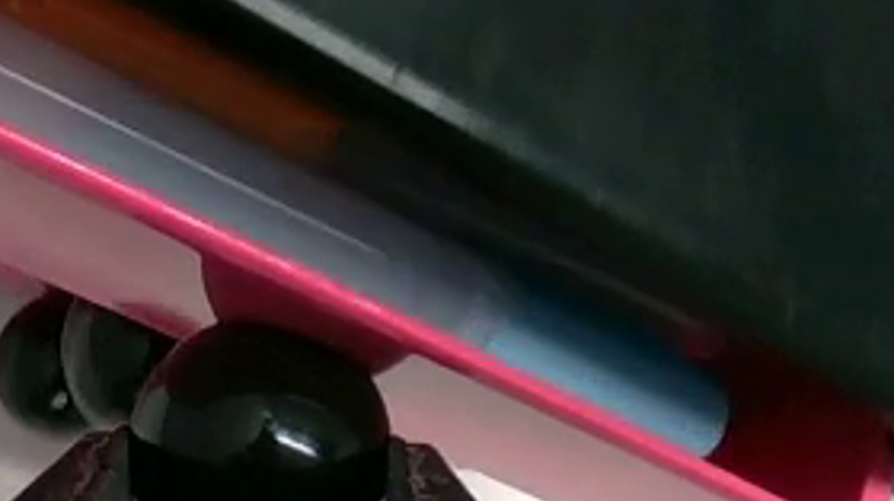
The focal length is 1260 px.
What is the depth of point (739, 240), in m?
0.139
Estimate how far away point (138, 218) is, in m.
0.129
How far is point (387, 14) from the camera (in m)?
0.123
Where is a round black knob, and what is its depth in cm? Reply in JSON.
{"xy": [253, 426], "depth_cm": 13.6}
